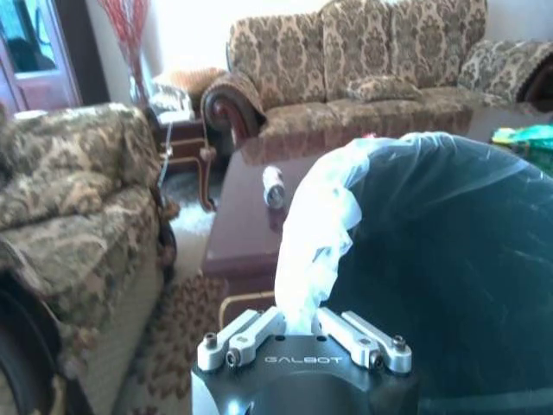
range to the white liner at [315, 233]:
16.7 cm
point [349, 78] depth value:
222.8 cm
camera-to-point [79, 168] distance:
110.2 cm
